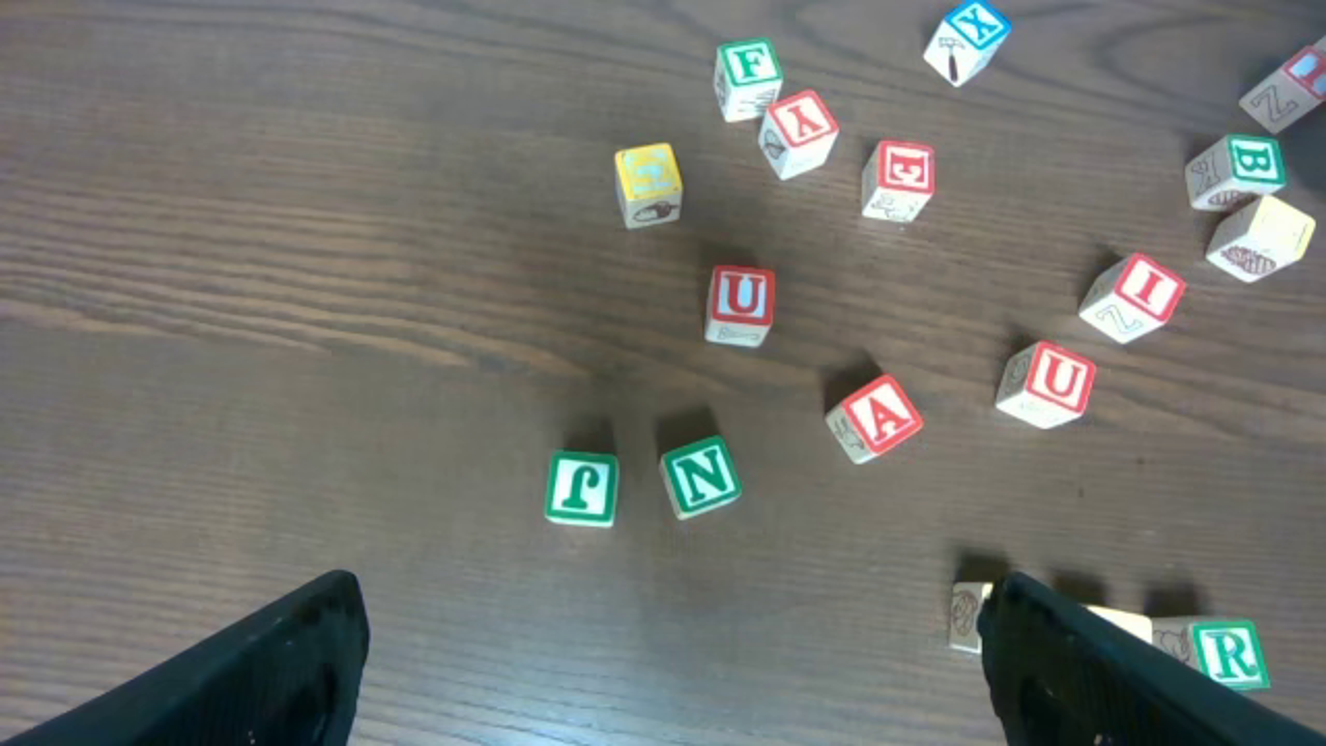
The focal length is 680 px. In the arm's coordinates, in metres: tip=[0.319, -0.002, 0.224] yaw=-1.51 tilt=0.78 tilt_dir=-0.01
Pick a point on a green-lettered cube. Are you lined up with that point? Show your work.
Green-lettered cube: pixel (577, 504)
Where the gripper would land if it went straight down: (632, 602)
Offset right in the image ≈ -0.026 m
Offset up in the image ≈ 0.041 m
Image right, in the arm's axes = (cos(yaw), sin(yaw)) = (cos(-1.51), sin(-1.51)) = (0.061, -0.998)
Image up, in the arm's axes = (-sin(yaw), cos(yaw)) = (0.998, 0.061)
Move = offset right · image right + offset up · image up = -0.026 · (0.061, -0.998) + 0.041 · (0.998, 0.061) = (0.039, 0.028) m
Goal = tip + move = (0.319, -0.002) + (0.039, 0.028) = (0.358, 0.026) m
Distance to move = √(0.039² + 0.028²) = 0.048 m
Lined up (within 0.02 m)? 0.048 ≥ 0.02, so no
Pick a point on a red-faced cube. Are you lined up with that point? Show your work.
Red-faced cube: pixel (873, 421)
Where the gripper would land if it went straight down: (632, 602)
Offset right in the image ≈ 0.110 m
Offset up in the image ≈ 0.080 m
Image right, in the arm's axes = (cos(yaw), sin(yaw)) = (cos(-1.51), sin(-1.51)) = (0.061, -0.998)
Image up, in the arm's axes = (-sin(yaw), cos(yaw)) = (0.998, 0.061)
Move = offset right · image right + offset up · image up = 0.110 · (0.061, -0.998) + 0.080 · (0.998, 0.061) = (0.087, -0.105) m
Goal = tip + move = (0.319, -0.002) + (0.087, -0.105) = (0.406, -0.107) m
Distance to move = √(0.087² + (-0.105)²) = 0.136 m
Lined up (within 0.02 m)? 0.136 ≥ 0.02, so no
